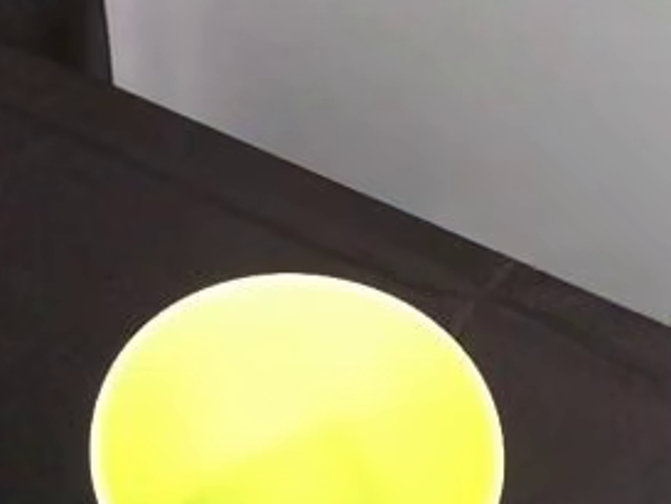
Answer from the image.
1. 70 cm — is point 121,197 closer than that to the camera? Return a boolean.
true
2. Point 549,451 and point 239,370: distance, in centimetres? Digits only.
25
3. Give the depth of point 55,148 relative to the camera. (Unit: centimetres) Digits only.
53
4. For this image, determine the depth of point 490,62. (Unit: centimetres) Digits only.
75
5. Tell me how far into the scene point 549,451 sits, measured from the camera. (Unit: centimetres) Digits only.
38
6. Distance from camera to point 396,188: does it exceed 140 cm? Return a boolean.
false
